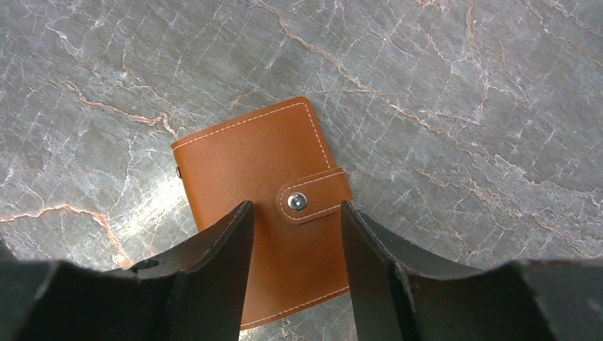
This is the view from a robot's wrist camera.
Operator: Give me the depth of the spot at (490,28).
Robot: About 184 mm.
Operator: Figure out whether the spot at (311,251) or the spot at (167,255) is nearer the camera.
Robot: Should be the spot at (167,255).
Operator: What depth would a depth sensor at the camera report for the spot at (73,251)?
Robot: About 170 mm from the camera.
Operator: Give the depth of the spot at (96,255) relative to the camera.
Robot: Its depth is about 170 mm.
Operator: How far off is the spot at (119,244) from whoever took this picture?
Robot: It's 171 mm away.
